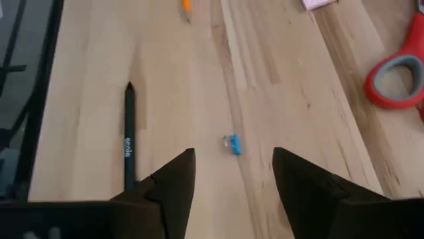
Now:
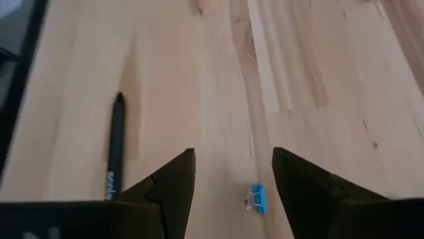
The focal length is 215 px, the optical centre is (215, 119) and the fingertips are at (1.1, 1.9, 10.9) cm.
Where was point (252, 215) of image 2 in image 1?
[230, 157]
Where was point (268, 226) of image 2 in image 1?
[241, 163]
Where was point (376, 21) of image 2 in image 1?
[310, 26]
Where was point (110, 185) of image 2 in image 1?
[128, 147]
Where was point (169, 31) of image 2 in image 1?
[165, 36]
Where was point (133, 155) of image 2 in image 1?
[143, 126]
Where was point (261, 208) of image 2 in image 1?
[236, 149]
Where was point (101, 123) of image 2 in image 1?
[116, 106]
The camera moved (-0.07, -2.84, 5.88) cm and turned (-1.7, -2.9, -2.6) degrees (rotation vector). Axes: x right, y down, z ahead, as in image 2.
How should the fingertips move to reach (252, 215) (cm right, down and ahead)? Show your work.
Same point in image 1: (230, 157)
Lens distortion: small
Corrected for the turn = (230, 157) rotated by (1.7, 2.9, 2.6) degrees = (239, 152)
Shift in y = 152 − 215 = -63 px
Pixels from centre = 152 − 119 = 33 px
Depth = (focal length × move down − pixels from centre × move ahead) / shift = (215 × (-2.84) − 33 × 5.88) / (-63) = (-610.6 − 194.04) / (-63) = -804.64 / (-63) = 12.8 cm
Right of the camera = (x − centre x) × depth / focal length = (252 − 215) × 12.8 / 215 = 2.2 cm
Down from the camera = (y − centre y) × depth / focal length = (215 − 119) × 12.8 / 215 = 5.7 cm
Offset = (right, down, depth) − fingertips = (2.2, 5.7, 12.8) − (1.1, 1.9, 10.9) = (1.1, 3.8, 1.9) cm
Between the fingers? no
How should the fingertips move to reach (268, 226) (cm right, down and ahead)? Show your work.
Same point in image 1: (241, 163)
Lens distortion: small
Corrected for the turn = (241, 163) rotated by (1.7, 2.9, 2.6) degrees = (250, 158)
Shift in y = 158 − 226 = -68 px
Pixels from centre = 158 − 119 = 39 px
Depth = (focal length × move down − pixels from centre × move ahead) / shift = (215 × (-2.84) − 39 × 5.88) / (-68) = (-610.6 − 229.32) / (-68) = -839.92 / (-68) = 12.4 cm
Right of the camera = (x − centre x) × depth / focal length = (268 − 215) × 12.4 / 215 = 3.1 cm
Down from the camera = (y − centre y) × depth / focal length = (226 − 119) × 12.4 / 215 = 6.2 cm
Offset = (right, down, depth) − fingertips = (3.1, 6.2, 12.4) − (1.1, 1.9, 10.9) = (2.0, 4.3, 1.5) cm
Between the fingers? no
